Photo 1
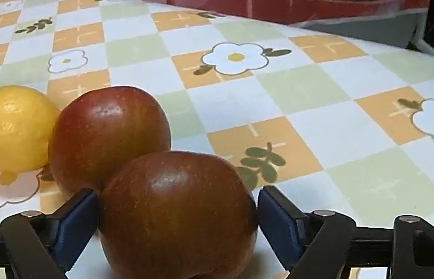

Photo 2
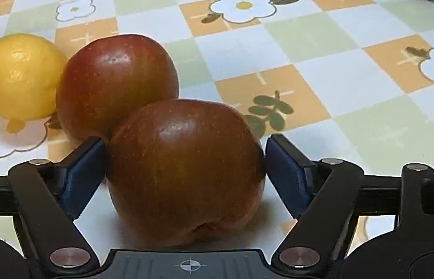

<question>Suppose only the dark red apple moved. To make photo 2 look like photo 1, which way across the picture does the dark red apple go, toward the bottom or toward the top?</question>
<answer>toward the bottom</answer>
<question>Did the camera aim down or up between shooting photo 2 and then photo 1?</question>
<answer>up</answer>
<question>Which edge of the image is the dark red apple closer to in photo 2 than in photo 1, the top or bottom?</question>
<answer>top</answer>
